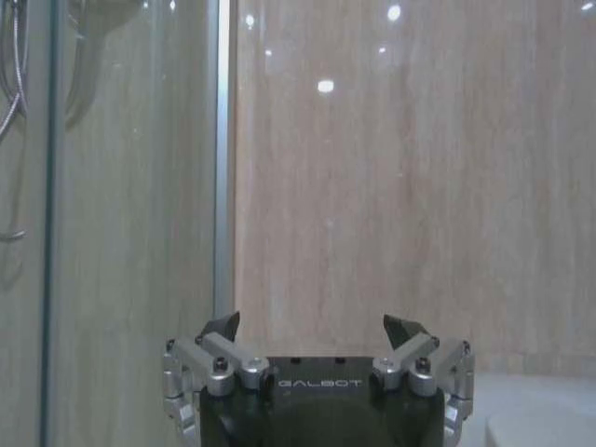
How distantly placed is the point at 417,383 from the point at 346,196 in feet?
1.488

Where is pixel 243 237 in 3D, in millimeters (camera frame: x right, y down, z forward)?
(-106, 7, 566)

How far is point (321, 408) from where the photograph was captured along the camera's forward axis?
0.350 ft

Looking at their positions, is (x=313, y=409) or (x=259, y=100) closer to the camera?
(x=313, y=409)

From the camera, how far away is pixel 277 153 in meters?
0.569

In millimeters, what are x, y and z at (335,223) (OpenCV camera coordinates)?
(67, -11, 560)

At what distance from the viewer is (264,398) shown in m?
0.111

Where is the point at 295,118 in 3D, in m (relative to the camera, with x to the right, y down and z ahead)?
(-0.008, -0.162, 0.569)

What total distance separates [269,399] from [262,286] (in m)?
0.456

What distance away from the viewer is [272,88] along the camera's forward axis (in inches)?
22.52

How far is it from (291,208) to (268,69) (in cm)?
20.6

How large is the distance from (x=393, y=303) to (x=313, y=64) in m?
0.368

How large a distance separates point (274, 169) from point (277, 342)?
0.793 ft

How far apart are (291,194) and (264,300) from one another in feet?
0.515

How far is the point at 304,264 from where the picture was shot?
1.841 feet

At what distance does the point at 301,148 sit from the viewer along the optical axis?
1.861ft

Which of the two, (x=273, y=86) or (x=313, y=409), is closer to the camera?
(x=313, y=409)

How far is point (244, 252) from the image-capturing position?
1.854ft

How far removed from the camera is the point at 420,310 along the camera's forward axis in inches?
21.35

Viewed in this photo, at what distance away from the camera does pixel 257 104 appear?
572mm

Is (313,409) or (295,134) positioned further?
(295,134)
